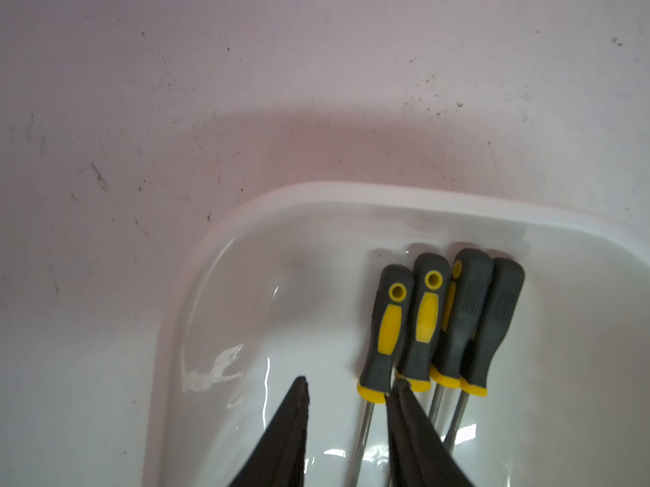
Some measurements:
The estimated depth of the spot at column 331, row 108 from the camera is 15 centimetres.
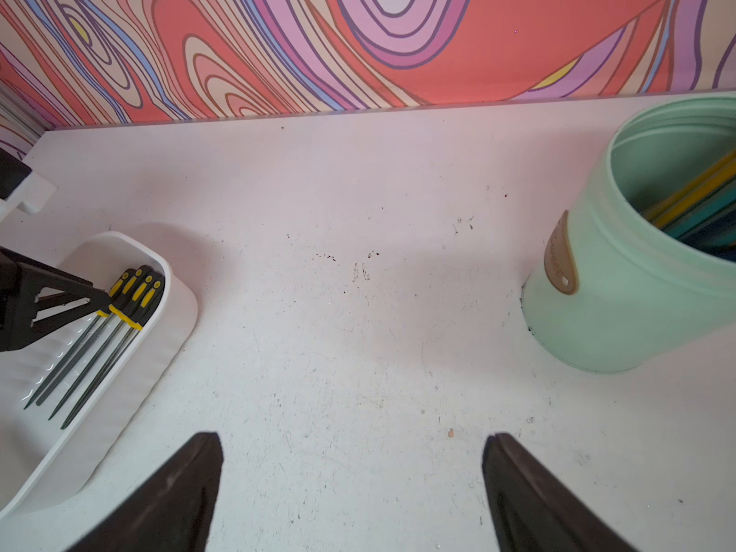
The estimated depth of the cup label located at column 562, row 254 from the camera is 21 centimetres.
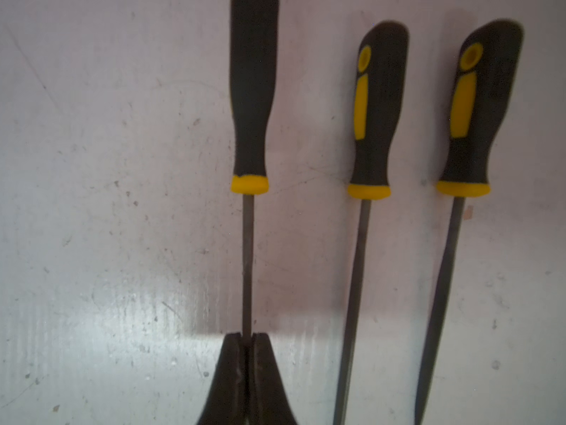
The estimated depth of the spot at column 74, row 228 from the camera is 10 centimetres.
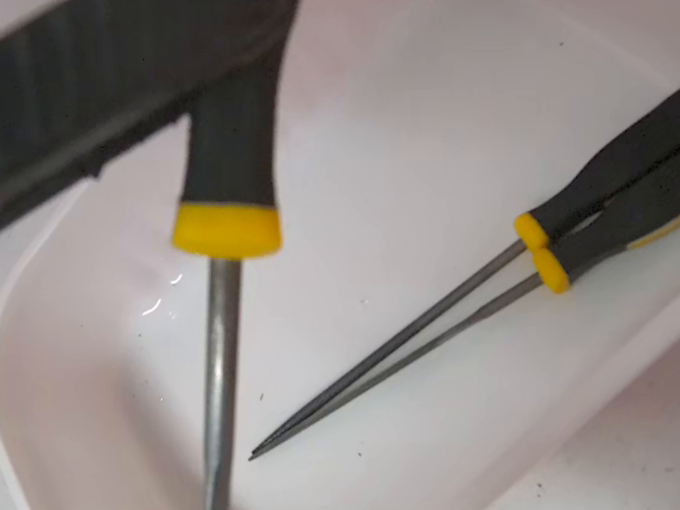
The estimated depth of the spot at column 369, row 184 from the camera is 26 centimetres.
